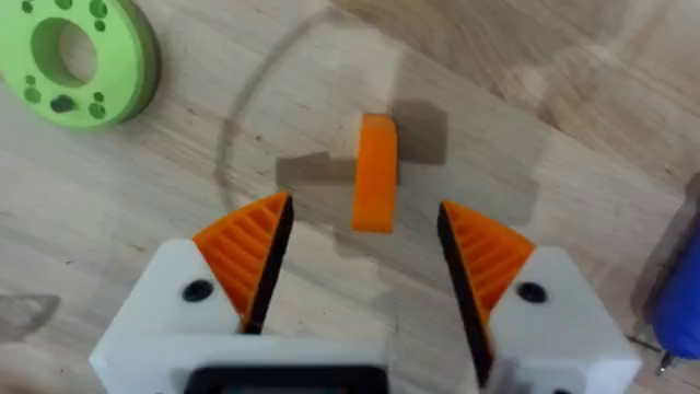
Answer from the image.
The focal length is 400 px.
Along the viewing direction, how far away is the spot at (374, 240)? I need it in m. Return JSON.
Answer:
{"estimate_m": 0.282}
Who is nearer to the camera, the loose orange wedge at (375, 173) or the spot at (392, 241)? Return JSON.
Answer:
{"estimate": "loose orange wedge at (375, 173)"}
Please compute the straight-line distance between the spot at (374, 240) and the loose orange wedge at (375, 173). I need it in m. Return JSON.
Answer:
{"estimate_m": 0.099}
